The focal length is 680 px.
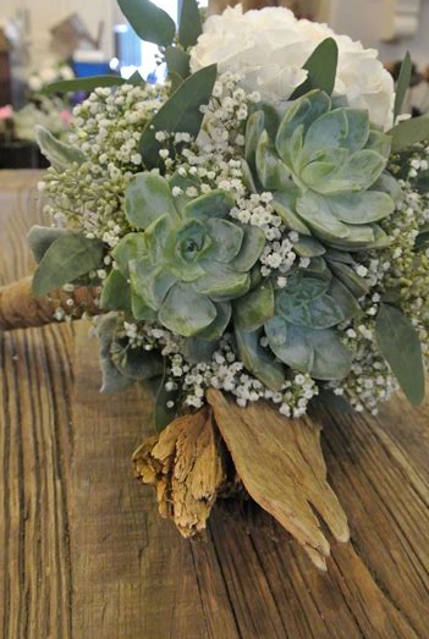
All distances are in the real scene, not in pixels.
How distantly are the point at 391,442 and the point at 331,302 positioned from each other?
191 mm

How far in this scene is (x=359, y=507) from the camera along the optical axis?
557 millimetres

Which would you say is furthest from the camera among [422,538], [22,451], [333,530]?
[22,451]

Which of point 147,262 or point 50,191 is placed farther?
point 50,191

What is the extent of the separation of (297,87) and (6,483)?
0.40 meters

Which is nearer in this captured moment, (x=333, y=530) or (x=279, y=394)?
(x=333, y=530)

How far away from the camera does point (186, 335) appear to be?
0.48 meters

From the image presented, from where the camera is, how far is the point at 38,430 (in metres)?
0.66

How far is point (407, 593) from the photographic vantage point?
47 centimetres

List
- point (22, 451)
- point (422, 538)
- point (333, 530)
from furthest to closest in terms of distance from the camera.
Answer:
point (22, 451)
point (422, 538)
point (333, 530)

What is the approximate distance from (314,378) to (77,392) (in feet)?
0.92

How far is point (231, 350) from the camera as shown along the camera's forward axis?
55cm

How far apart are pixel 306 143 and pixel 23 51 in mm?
5511

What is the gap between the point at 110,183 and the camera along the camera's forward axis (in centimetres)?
55

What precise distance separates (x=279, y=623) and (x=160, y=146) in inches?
14.2

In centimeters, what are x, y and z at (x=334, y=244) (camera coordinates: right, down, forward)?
(9, -6, 51)

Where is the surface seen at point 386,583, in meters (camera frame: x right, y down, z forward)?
(0.12, 0.18, 0.48)

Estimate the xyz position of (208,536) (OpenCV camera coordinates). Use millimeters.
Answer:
(-5, 162, 517)

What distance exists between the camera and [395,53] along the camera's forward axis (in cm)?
229

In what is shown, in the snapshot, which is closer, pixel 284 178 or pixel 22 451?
pixel 284 178

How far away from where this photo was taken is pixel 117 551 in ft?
1.65

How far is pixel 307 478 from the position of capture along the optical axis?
477 mm

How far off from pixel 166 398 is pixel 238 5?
35 centimetres
